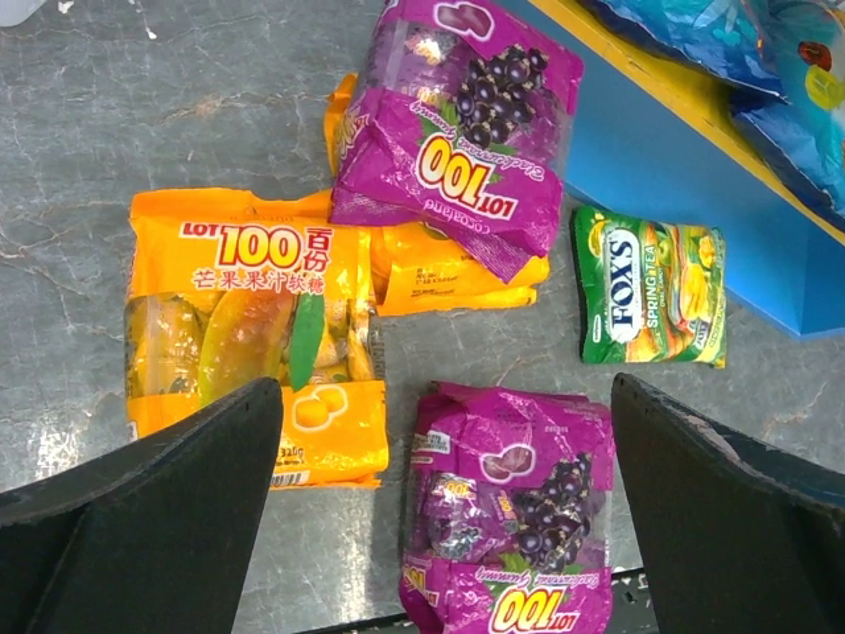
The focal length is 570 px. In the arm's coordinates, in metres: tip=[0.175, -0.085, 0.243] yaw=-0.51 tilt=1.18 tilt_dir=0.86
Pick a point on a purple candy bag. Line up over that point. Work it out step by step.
Purple candy bag: pixel (506, 555)
Spot straight below the gripper: (301, 427)
Offset right in the image ≈ 0.123 m
Offset up in the image ≈ -0.072 m
Image right, in the arm's axes = (cos(yaw), sin(yaw)) = (cos(-0.51), sin(-0.51)) = (0.873, -0.488)
Image up, in the arm's axes = (-sin(yaw), cos(yaw)) = (0.488, 0.873)
Move = offset right × image right + offset up × image up = 0.123 × (0.873, -0.488) + (-0.072) × (0.488, 0.873) = (0.072, -0.123) m
Goal = tip + move = (0.175, -0.085) + (0.072, -0.123) = (0.247, -0.208) m
Distance to move = √(0.072² + (-0.123)²) = 0.143 m
Lined up before the move (within 0.02 m)? 0.143 ≥ 0.02, so no
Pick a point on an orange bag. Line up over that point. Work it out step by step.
Orange bag: pixel (250, 293)
Spot straight below the gripper: (301, 427)
Offset right in the image ≈ -0.033 m
Offset up in the image ≈ 0.067 m
Image right, in the arm's axes = (cos(yaw), sin(yaw)) = (cos(-0.51), sin(-0.51)) = (0.873, -0.488)
Image up, in the arm's axes = (-sin(yaw), cos(yaw)) = (0.488, 0.873)
Move = offset right × image right + offset up × image up = -0.033 × (0.873, -0.488) + 0.067 × (0.488, 0.873) = (0.004, 0.075) m
Goal = tip + move = (0.175, -0.085) + (0.004, 0.075) = (0.179, -0.010) m
Distance to move = √(0.004² + 0.075²) = 0.075 m
Lined up before the move (within 0.02 m)? 0.075 ≥ 0.02, so no
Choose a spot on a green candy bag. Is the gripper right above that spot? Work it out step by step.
Green candy bag: pixel (650, 263)
Spot straight below the gripper: (301, 427)
Offset right in the image ≈ 0.299 m
Offset up in the image ≈ 0.149 m
Image right, in the arm's axes = (cos(yaw), sin(yaw)) = (cos(-0.51), sin(-0.51)) = (0.873, -0.488)
Image up, in the arm's axes = (-sin(yaw), cos(yaw)) = (0.488, 0.873)
Move = offset right × image right + offset up × image up = 0.299 × (0.873, -0.488) + 0.149 × (0.488, 0.873) = (0.334, -0.016) m
Goal = tip + move = (0.175, -0.085) + (0.334, -0.016) = (0.509, -0.101) m
Distance to move = √(0.334² + (-0.016)²) = 0.334 m
Lined up (within 0.02 m)? 0.334 ≥ 0.02, so no
